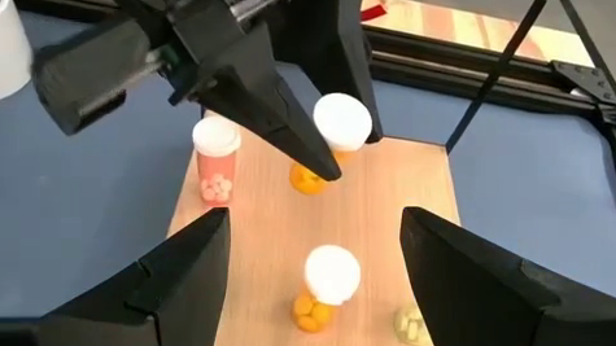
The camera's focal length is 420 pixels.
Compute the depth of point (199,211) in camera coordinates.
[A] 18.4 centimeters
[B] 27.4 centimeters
B
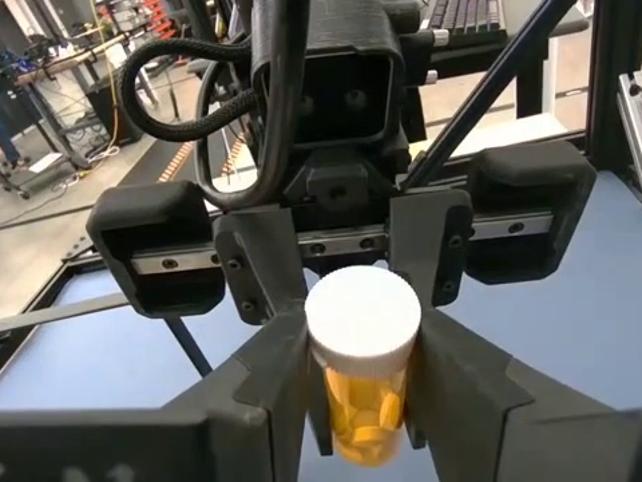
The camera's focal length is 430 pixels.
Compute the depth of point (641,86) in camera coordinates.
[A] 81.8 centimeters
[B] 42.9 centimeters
B
